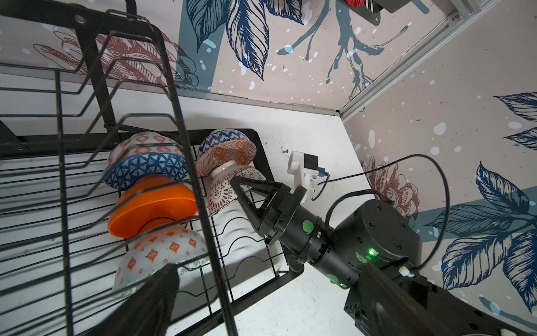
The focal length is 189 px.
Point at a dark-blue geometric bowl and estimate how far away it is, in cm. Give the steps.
Location: (145, 173)
Endpoints: (137, 133), (145, 175)
Apparent span = √((145 - 137)² + (175 - 133)²) = 43 px
Physical span ≈ 5.6 cm
Depth = focal length · physical span / apparent span = 189 · 5.6 / 43 = 24.6 cm
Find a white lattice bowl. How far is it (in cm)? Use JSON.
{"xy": [224, 191], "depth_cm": 29.0}
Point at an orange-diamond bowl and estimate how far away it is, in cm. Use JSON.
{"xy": [162, 250], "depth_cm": 21.4}
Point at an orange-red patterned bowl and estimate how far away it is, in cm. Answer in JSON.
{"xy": [229, 157], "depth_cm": 36.6}
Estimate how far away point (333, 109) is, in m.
0.796
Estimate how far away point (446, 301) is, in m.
0.205
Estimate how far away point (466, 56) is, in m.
0.502
